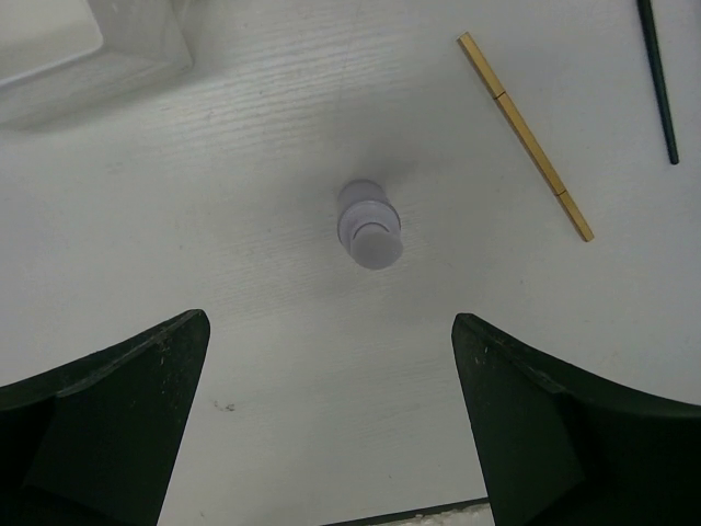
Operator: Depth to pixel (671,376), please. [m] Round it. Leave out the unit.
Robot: 0.32
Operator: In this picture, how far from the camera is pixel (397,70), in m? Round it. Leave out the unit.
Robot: 0.25
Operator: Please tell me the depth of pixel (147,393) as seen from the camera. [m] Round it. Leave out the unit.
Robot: 0.10
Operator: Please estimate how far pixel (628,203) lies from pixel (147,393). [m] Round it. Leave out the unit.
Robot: 0.30
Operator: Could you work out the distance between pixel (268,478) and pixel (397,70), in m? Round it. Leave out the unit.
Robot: 0.32
